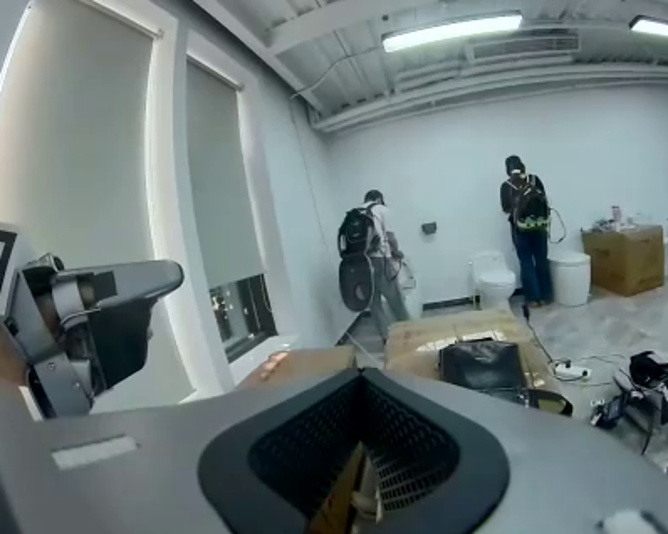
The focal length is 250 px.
what is distance of the point at x=234, y=76 to the camera
Use a full sentence. The distance from the camera to the point at x=234, y=76 is 1.61 meters.
How far does the camera sit from the point at x=141, y=217? Use a full sentence. The z-distance from the camera to the point at x=141, y=217 is 1.08 meters.
How far away from the viewer does the point at x=378, y=210 sit? Use a full sentence. The point at x=378, y=210 lies at roughly 2.03 meters from the camera.
camera to the point at x=153, y=197 distance pls
Use a full sentence. The camera depth at the point at x=153, y=197 is 1.11 meters.
